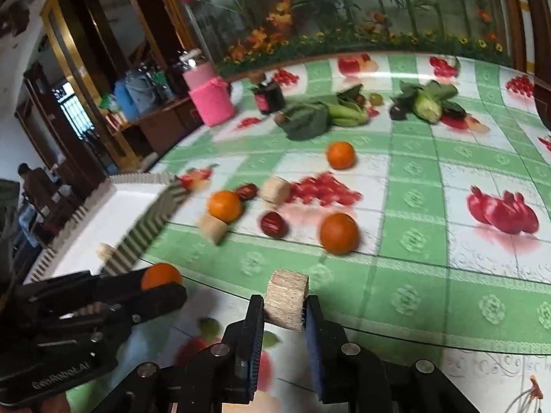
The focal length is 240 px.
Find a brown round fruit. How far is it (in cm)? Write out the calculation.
Pixel: (273, 225)
Endpoints: (263, 215), (284, 236)
Span in pixels = sqrt((284 - 263)^2 + (236 - 215)^2) = 30 px
Physical span: about 2.5 cm
Depth = focal length * physical span / span in pixels = 240 * 2.5 / 30 = 20.0 cm
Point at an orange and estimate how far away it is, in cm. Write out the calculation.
Pixel: (223, 206)
Endpoints: (210, 197), (240, 213)
Span in pixels = sqrt((240 - 210)^2 + (213 - 197)^2) = 34 px
Physical span: about 3.5 cm
Depth = focal length * physical span / span in pixels = 240 * 3.5 / 34 = 24.7 cm
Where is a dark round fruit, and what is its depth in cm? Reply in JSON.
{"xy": [396, 113], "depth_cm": 29.4}
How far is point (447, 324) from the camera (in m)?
0.12
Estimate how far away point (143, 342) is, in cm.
17.8
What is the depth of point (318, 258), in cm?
18.9
